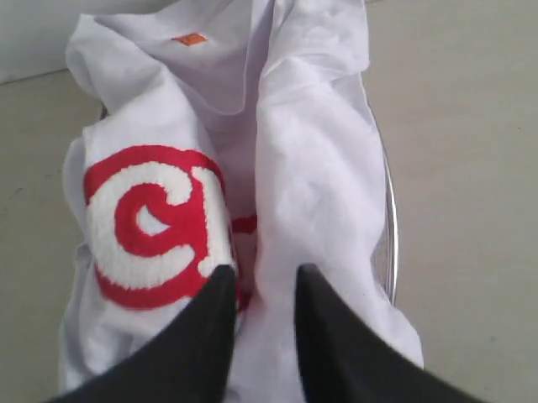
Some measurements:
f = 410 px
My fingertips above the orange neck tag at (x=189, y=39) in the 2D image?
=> no
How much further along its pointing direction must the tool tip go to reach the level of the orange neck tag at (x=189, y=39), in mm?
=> 236
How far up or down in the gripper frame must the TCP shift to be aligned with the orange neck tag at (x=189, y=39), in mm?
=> 65 up
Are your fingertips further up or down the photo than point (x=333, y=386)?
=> up
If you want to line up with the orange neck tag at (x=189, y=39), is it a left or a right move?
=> left
